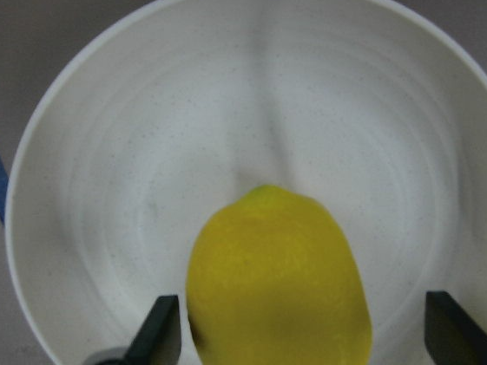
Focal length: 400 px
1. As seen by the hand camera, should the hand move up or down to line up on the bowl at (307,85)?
up
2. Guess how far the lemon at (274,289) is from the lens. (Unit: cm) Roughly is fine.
12
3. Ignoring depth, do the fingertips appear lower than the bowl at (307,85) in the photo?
yes
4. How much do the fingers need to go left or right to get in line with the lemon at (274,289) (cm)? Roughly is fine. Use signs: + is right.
-1
